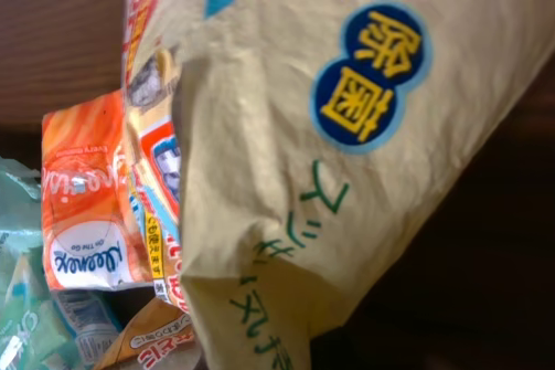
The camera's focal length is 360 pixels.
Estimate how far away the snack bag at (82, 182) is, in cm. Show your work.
Real size ≈ 7.0 cm
Edges: (70, 109), (101, 288)
Size in the image = √((101 - 70)² + (288 - 109)²) = 182 px
Distance from the camera = focal length · real size / size in the image = 360 · 7.0 / 182 = 13.8 cm
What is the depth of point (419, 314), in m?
0.104
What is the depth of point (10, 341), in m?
0.146
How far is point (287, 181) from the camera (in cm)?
6.6
